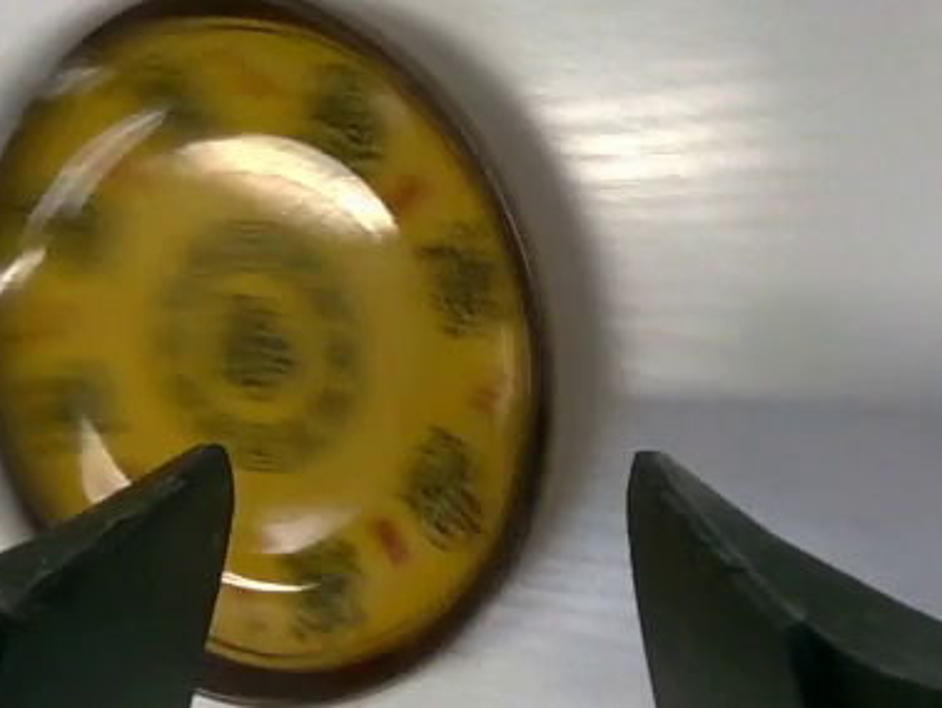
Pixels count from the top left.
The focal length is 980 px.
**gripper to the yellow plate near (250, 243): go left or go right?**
Left

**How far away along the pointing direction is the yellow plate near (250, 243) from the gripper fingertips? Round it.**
3 inches

